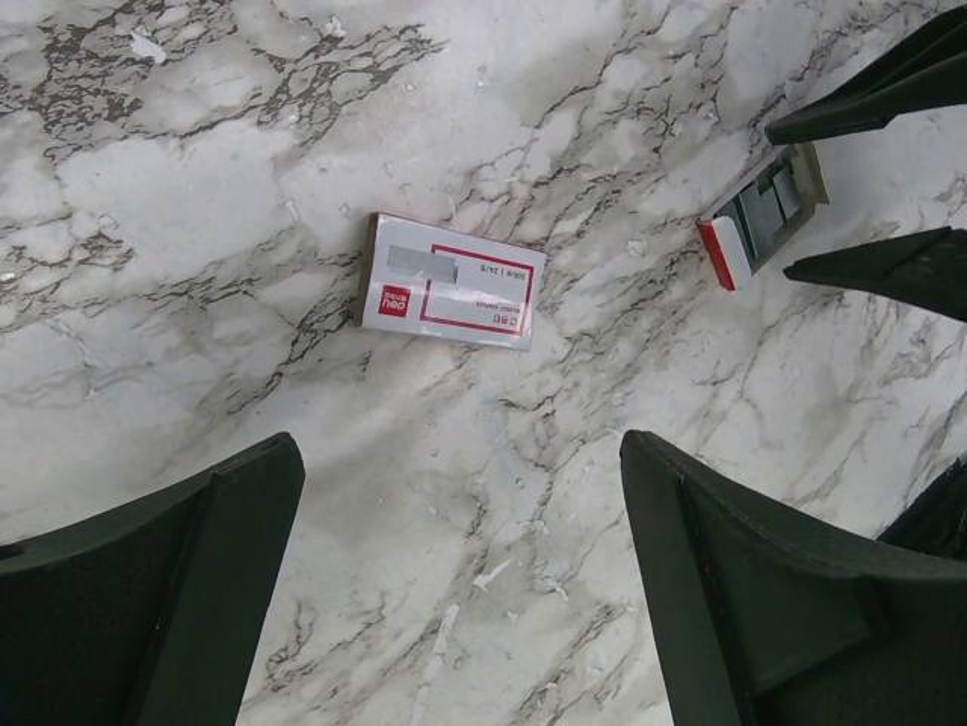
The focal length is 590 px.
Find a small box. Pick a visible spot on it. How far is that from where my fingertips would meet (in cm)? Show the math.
Where the fingertips would meet: pixel (460, 444), depth ≈ 14.9 cm
Small box: pixel (434, 280), depth ≈ 20.6 cm
Forward = object depth - fingertip depth = 20.6 - 14.9 = 5.7 cm
Right of the fingertips ≈ -1.2 cm
Down from the fingertips ≈ -5.0 cm
Total distance = √(forward² + right² + down²) = √(5.7² + (-1.2)² + (-5.0)²) = 7.7 cm
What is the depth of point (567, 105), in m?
0.23
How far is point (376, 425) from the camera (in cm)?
21.8
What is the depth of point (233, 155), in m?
0.18
